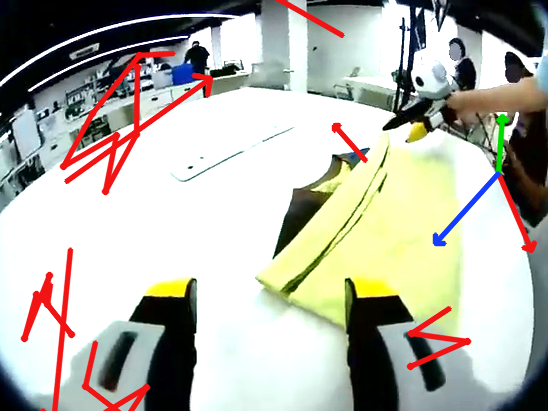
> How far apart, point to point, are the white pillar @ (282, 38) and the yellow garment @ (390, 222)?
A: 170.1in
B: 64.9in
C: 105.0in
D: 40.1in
A
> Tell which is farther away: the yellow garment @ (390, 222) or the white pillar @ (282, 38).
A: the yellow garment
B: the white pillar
B
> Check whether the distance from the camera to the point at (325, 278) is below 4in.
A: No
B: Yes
A
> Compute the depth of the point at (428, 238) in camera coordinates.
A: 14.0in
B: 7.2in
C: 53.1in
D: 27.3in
B
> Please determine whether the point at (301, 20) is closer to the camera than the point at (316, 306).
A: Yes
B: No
B
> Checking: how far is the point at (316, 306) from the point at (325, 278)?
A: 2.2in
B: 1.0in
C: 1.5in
B
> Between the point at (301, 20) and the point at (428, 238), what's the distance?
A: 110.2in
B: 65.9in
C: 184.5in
C
